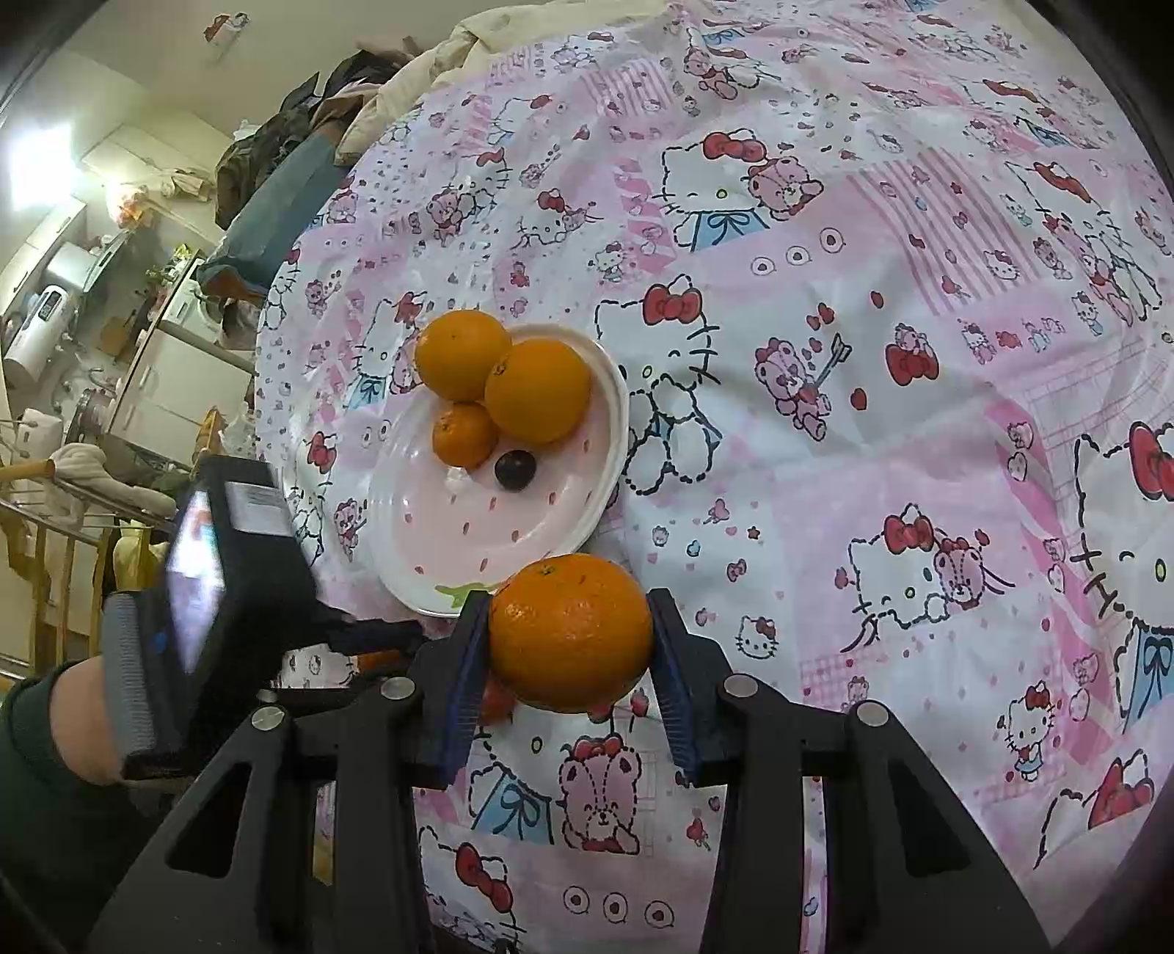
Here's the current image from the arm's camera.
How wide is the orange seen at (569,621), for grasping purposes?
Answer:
It measures about 3.8 centimeters.
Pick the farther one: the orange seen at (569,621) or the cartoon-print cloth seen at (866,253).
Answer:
My answer is the cartoon-print cloth.
